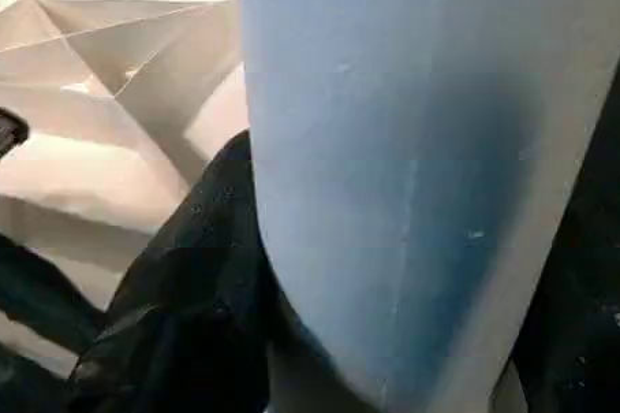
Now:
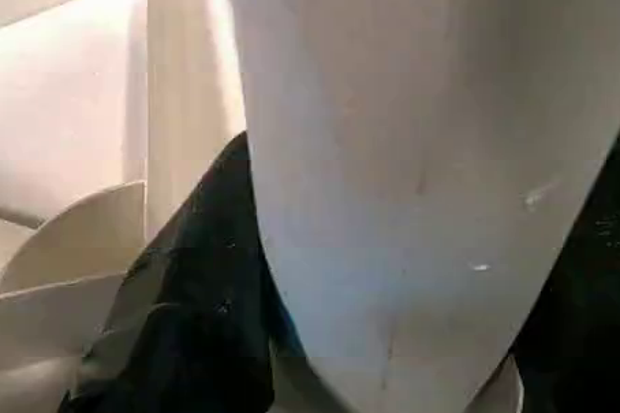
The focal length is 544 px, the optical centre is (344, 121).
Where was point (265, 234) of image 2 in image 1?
on the gripper
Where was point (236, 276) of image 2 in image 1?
on the gripper
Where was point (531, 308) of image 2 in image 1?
on the gripper
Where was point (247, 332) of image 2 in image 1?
on the gripper
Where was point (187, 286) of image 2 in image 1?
on the gripper
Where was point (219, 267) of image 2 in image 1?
on the gripper
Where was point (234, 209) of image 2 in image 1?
on the gripper
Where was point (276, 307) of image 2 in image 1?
on the gripper
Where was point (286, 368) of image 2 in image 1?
on the gripper
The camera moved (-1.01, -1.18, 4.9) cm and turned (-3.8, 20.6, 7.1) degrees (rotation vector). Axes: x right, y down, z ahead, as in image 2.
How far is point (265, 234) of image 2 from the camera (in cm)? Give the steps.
In image 1: it moves with the camera, so can't triangulate
Estimated depth: about 6.9 cm
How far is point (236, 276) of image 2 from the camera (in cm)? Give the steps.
In image 1: it moves with the camera, so can't triangulate
Estimated depth: about 6.5 cm
